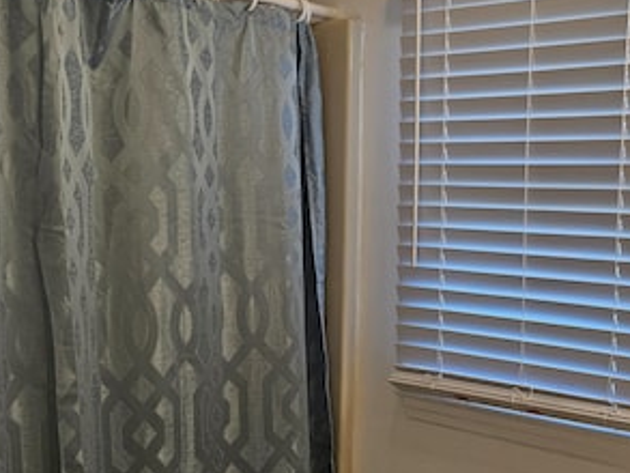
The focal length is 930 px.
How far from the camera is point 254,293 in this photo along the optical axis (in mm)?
1936

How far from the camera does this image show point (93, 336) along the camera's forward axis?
1733 mm

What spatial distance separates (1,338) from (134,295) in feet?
0.86

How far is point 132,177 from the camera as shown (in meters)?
1.78

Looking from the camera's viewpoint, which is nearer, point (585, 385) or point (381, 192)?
point (585, 385)

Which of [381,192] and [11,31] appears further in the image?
[381,192]

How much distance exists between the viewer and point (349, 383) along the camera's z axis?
2089 mm

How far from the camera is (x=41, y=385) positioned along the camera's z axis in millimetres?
1674

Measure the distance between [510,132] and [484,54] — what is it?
164 mm

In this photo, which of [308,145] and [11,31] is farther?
[308,145]

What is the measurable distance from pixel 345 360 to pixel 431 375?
9.6 inches

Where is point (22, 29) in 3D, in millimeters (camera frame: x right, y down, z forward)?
(-475, -341, 1641)

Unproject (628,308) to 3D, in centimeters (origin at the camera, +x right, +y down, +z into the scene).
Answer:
(56, 13, 160)

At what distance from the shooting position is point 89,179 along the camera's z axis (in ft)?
5.66

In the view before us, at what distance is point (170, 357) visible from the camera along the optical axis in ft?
5.96

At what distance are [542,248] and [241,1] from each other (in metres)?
0.78

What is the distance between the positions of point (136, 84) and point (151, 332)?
0.46 metres

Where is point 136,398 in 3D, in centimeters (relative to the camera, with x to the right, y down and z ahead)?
(-33, 31, 180)

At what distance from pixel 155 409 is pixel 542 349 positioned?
74cm

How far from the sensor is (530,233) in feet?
5.70

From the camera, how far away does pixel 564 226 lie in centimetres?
169
